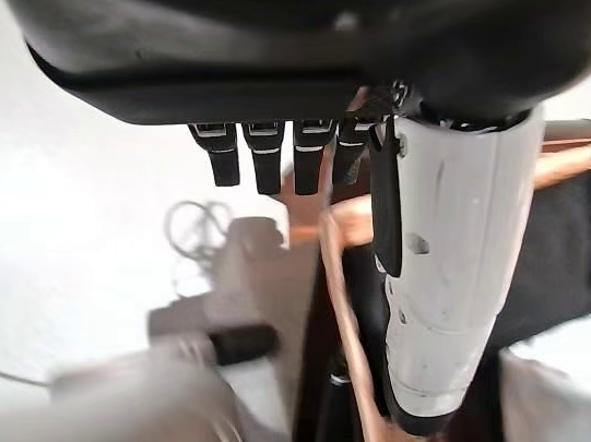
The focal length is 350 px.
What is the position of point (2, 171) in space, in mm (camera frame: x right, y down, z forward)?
(-439, -74, 500)

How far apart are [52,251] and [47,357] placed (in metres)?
0.151

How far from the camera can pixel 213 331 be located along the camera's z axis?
0.542 meters

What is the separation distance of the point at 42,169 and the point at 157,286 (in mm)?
251

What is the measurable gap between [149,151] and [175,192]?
8.1 centimetres

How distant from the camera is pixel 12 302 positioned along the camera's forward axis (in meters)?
0.478

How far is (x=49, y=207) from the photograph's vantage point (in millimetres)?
509

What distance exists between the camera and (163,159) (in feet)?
1.836

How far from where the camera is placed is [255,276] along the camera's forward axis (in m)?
0.566

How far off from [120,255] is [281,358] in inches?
11.78

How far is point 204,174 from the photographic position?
22.47 inches

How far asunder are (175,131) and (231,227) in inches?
7.32

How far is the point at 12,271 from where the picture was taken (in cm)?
48.4

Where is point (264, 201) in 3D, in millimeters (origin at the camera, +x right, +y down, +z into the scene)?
(-53, -33, 587)

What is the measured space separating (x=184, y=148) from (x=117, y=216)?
151mm

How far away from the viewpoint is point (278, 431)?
54.3 centimetres

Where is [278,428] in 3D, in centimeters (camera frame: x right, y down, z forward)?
(-2.8, 32.5, 54.4)

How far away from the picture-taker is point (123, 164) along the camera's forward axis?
0.544m
